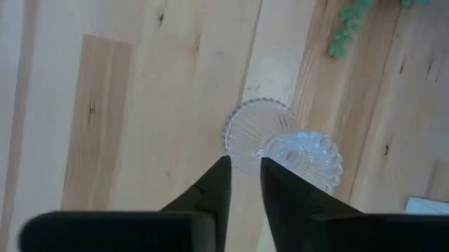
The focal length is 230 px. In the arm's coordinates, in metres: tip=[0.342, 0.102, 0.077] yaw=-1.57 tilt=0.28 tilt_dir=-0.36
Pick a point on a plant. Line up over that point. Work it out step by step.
Plant: pixel (351, 15)
Going straight down, the gripper lands at: (227, 139)
Offset right in the image ≈ 0.103 m
Offset up in the image ≈ 0.104 m
Image right, in the arm's axes = (cos(yaw), sin(yaw)) = (cos(-1.57), sin(-1.57)) = (0.001, -1.000)
Image up, in the arm's axes = (-sin(yaw), cos(yaw)) = (1.000, 0.001)
Move = offset right × image right + offset up × image up = 0.103 × (0.001, -1.000) + 0.104 × (1.000, 0.001) = (0.104, -0.103) m
New position = tip + move = (0.342, 0.102) + (0.104, -0.103) = (0.446, -0.001) m
Distance to move = √(0.104² + (-0.103)²) = 0.146 m
Lined up already (within 0.02 m)? 0.146 ≥ 0.02, so no
